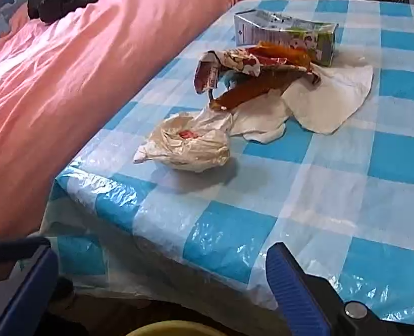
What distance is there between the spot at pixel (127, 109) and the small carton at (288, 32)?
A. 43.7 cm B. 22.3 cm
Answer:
B. 22.3 cm
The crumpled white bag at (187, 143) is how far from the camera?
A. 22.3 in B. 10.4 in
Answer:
B. 10.4 in
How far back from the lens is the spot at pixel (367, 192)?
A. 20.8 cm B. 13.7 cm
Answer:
A. 20.8 cm
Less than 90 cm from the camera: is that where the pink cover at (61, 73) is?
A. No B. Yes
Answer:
B. Yes
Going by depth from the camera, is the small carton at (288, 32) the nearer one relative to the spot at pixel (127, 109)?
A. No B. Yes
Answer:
B. Yes
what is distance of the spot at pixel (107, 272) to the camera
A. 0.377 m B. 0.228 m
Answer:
A. 0.377 m
